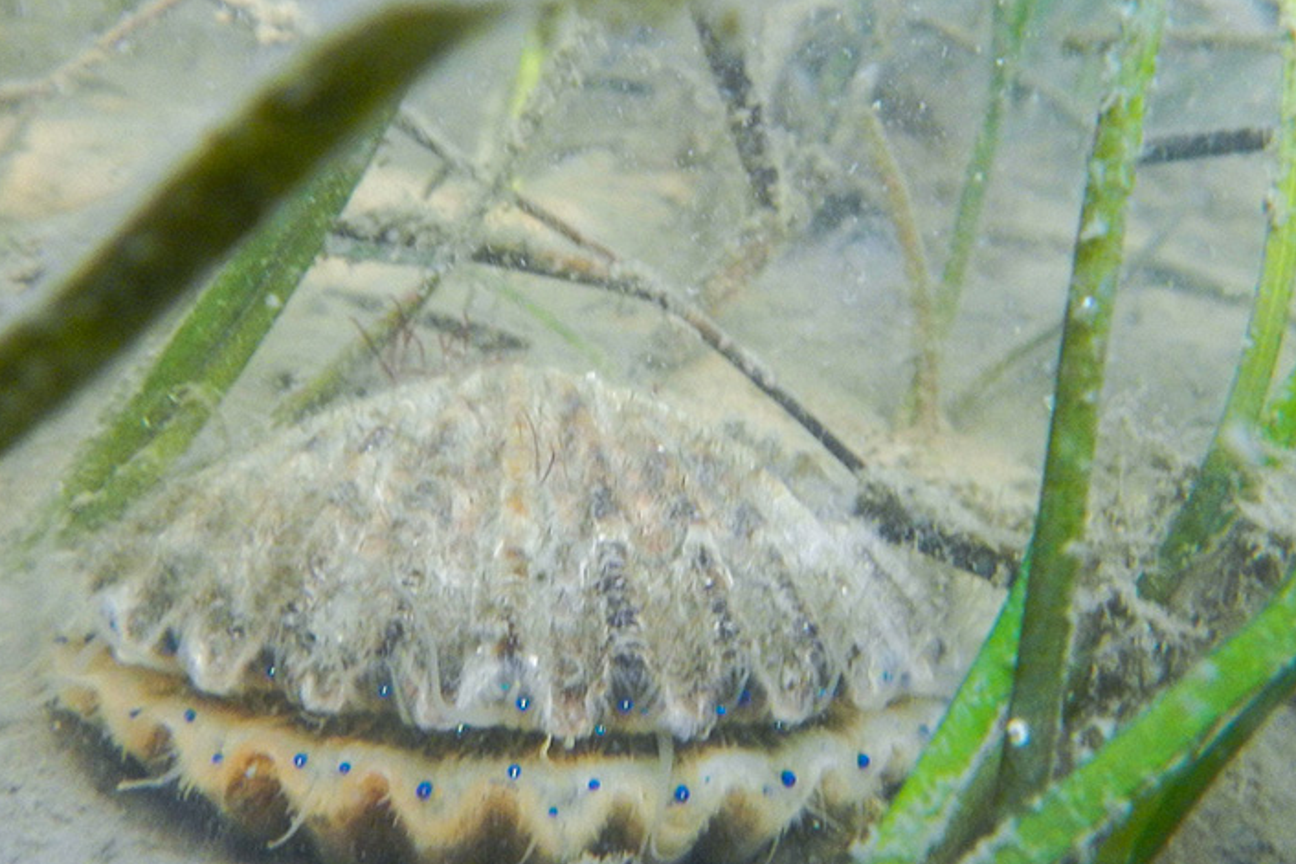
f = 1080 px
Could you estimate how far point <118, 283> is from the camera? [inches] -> 1.4 in
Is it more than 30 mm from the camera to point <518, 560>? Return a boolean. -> True
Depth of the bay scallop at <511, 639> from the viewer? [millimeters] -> 73 mm
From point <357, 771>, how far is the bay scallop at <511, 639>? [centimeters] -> 1.3 cm
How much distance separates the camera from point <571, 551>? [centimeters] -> 7.7 cm
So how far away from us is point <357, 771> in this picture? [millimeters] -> 71 mm
